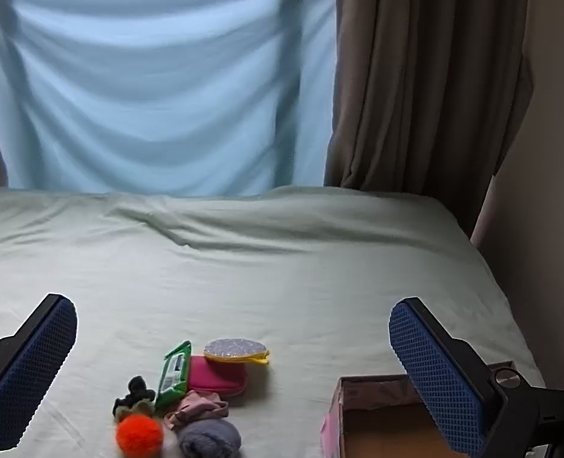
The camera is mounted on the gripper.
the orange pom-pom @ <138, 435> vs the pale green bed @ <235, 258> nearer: orange pom-pom
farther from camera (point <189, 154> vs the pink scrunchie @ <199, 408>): point <189, 154>
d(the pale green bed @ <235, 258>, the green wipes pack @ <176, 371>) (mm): 319
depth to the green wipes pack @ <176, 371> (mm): 545
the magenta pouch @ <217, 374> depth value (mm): 554
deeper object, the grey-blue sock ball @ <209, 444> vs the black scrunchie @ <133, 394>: black scrunchie
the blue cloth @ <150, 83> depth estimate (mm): 981
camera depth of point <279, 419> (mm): 530
